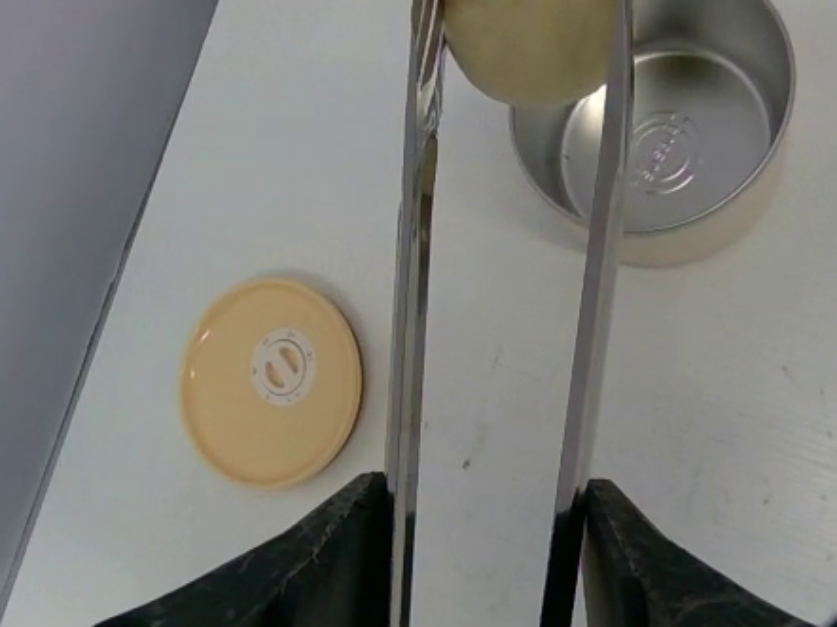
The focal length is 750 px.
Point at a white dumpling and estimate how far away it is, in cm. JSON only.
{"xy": [529, 14], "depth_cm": 15.8}
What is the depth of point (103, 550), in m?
0.451
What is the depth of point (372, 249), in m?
0.407
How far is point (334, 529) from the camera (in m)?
0.111
